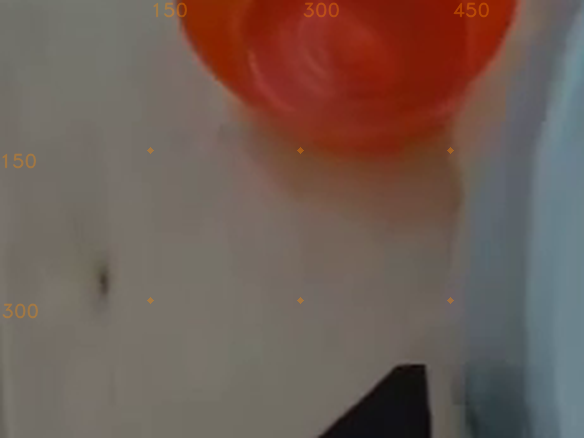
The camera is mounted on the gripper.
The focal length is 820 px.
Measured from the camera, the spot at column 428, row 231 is 30cm away.
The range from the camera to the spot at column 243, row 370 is 30cm.
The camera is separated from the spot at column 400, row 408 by 9cm.
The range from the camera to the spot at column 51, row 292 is 32cm.
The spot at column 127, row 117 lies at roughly 33cm from the camera.
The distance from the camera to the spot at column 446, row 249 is 30cm.
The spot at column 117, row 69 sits 34cm from the camera.
